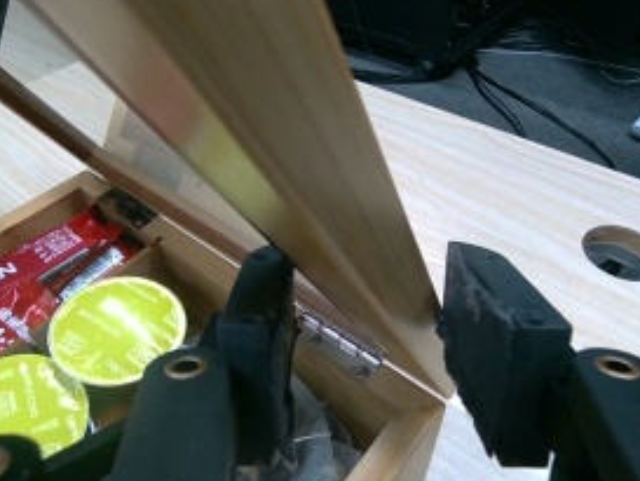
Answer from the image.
Operator: Report the depth value at the hinge located at [334, 341]. Roughly is fine.
Robot: about 0.20 m
Operator: how far between the hinge located at [334, 341] and pixel [545, 8]
Roughly is fine.
Robot: about 2.01 m
Operator: Of pixel [303, 435] and pixel [606, 400], which has the smaller depth?
Robot: pixel [606, 400]
Operator: From the camera's point of view, which is nearer: pixel [322, 231] or pixel [545, 8]?
Robot: pixel [322, 231]
